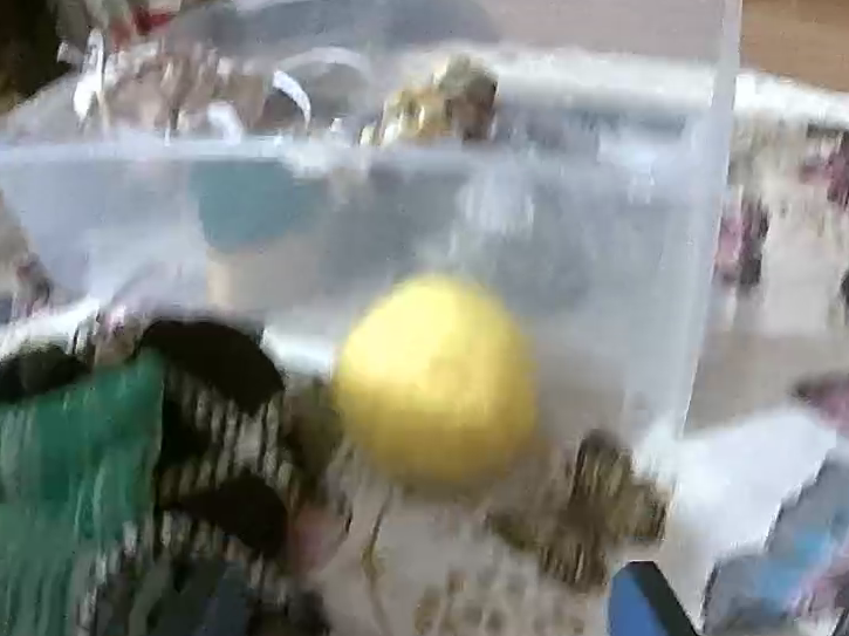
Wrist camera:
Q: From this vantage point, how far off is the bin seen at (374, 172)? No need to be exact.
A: 166 mm
